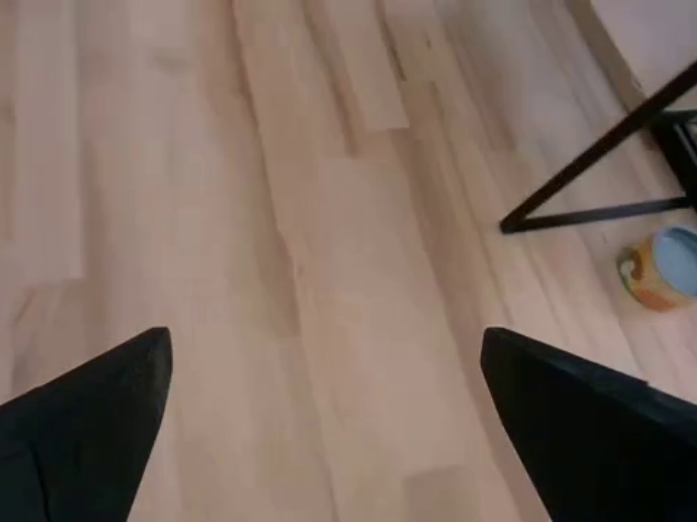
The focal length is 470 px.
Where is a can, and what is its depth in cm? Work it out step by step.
Location: (673, 267)
Edge pixels: (654, 234), (689, 303)
Apparent size = √((689 − 654)² + (303 − 234)²) = 77 px
Real size ≈ 5.7 cm
Distance = focal length × real size / apparent size = 470 × 5.7 / 77 = 34.8 cm
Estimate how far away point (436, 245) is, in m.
0.368
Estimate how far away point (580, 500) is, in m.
0.077
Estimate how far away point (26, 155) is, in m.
0.343
